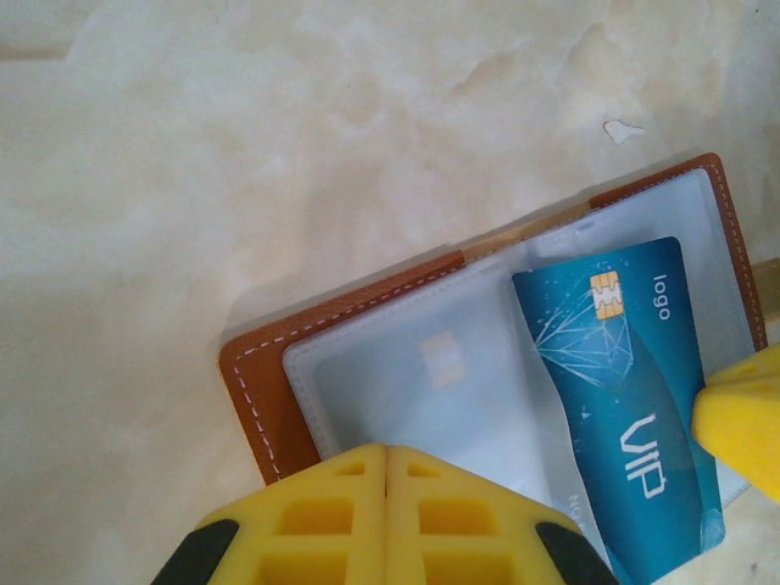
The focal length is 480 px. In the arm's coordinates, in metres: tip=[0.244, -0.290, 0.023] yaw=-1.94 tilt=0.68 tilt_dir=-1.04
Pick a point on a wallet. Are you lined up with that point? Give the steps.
Wallet: at (402, 322)
Going straight down, the gripper lands at: (364, 458)
Error right in the picture ≈ 0.006 m
Error up in the picture ≈ 0.029 m
Picture right, in the arm's axes = (cos(yaw), sin(yaw)) = (cos(-1.94), sin(-1.94)) = (-0.361, -0.933)
Picture up, in the arm's axes = (-sin(yaw), cos(yaw)) = (0.933, -0.361)
Move = error right × picture right + error up × picture up = 0.006 × (-0.361, -0.933) + 0.029 × (0.933, -0.361) = (0.025, -0.016) m
Goal = tip + move = (0.244, -0.290) + (0.025, -0.016) = (0.269, -0.306) m
Distance to move = √(0.025² + (-0.016)²) = 0.030 m
Lined up (within 0.02 m)? 0.030 ≥ 0.02, so no
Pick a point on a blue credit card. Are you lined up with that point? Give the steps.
Blue credit card: at (607, 316)
Going straight down, the gripper lands at: (364, 458)
Error right in the picture ≈ 0.058 m
Error up in the picture ≈ 0.031 m
Picture right, in the arm's axes = (cos(yaw), sin(yaw)) = (cos(-1.94), sin(-1.94)) = (-0.361, -0.933)
Picture up, in the arm's axes = (-sin(yaw), cos(yaw)) = (0.933, -0.361)
Move = error right × picture right + error up × picture up = 0.058 × (-0.361, -0.933) + 0.031 × (0.933, -0.361) = (0.008, -0.065) m
Goal = tip + move = (0.244, -0.290) + (0.008, -0.065) = (0.252, -0.355) m
Distance to move = √(0.008² + (-0.065)²) = 0.065 m
Lined up (within 0.02 m)? 0.065 ≥ 0.02, so no
